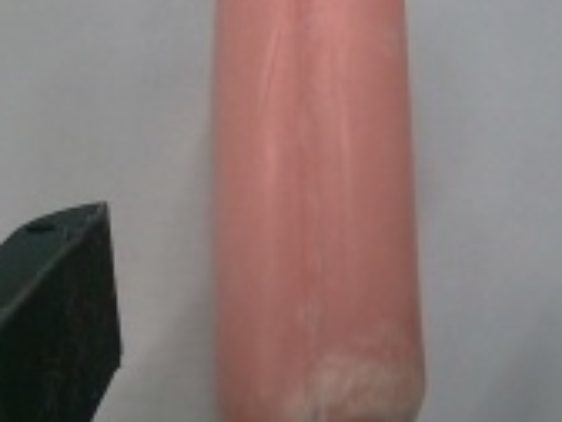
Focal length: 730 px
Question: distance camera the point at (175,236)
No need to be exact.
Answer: Roughly 153 mm from the viewpoint.

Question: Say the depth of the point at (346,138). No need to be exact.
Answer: It's roughly 104 mm from the lens.

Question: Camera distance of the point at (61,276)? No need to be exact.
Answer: It's about 88 mm away.

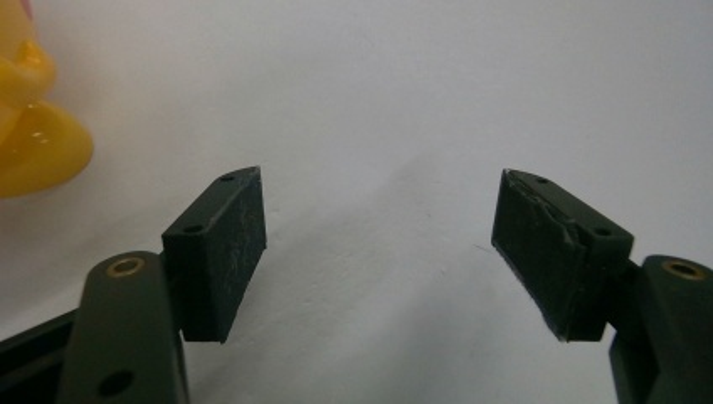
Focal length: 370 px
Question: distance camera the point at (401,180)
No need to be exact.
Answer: Roughly 143 mm from the viewpoint.

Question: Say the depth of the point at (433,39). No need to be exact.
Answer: It's roughly 178 mm from the lens.

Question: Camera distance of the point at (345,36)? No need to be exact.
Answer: It's about 168 mm away.

